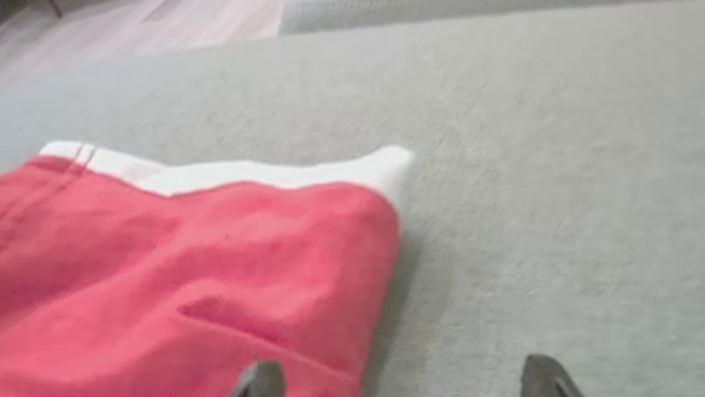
In this image, the depth of the garment @ (103, 328) is roughly 16.9 cm.
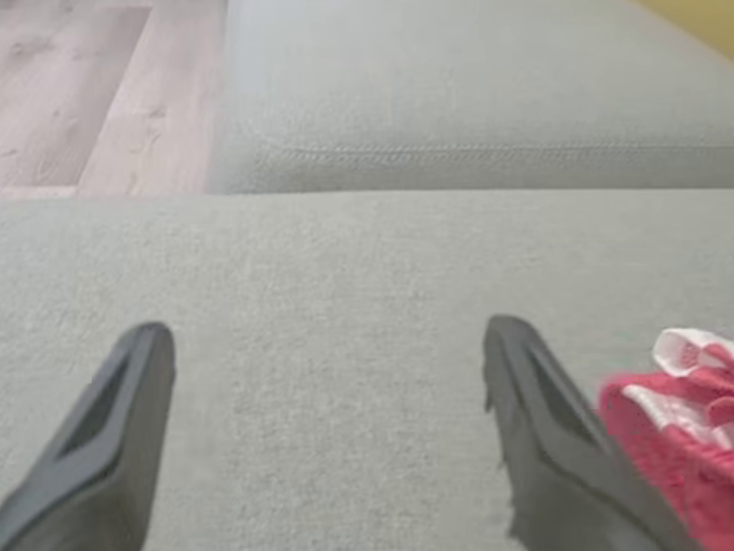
In this image, the depth of the spot at pixel (369, 182) is roughly 65.2 cm.
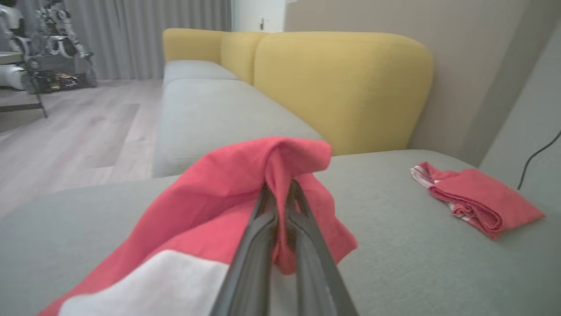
In this image, the depth of the rounded mustard-yellow upholstered backrest @ (341, 83) is roughly 73.2 cm.
